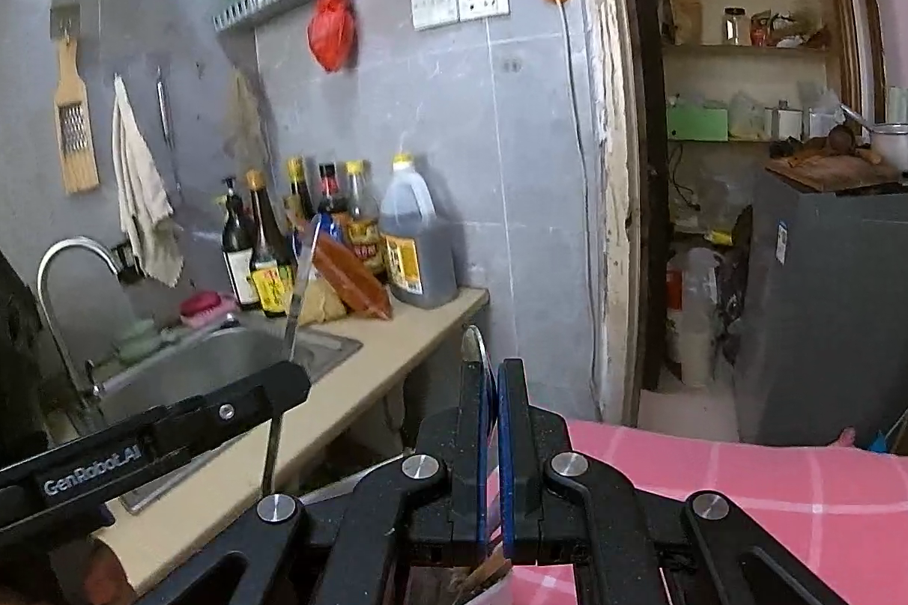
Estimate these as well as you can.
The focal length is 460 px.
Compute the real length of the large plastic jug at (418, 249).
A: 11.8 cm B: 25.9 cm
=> B
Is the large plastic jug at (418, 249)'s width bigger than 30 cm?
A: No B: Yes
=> A
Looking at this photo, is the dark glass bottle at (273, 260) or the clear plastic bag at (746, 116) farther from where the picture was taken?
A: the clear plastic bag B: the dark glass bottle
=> A
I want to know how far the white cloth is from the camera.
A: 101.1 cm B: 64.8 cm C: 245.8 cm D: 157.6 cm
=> B
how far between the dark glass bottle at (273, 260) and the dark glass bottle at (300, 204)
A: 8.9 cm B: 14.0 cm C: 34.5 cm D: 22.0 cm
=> B
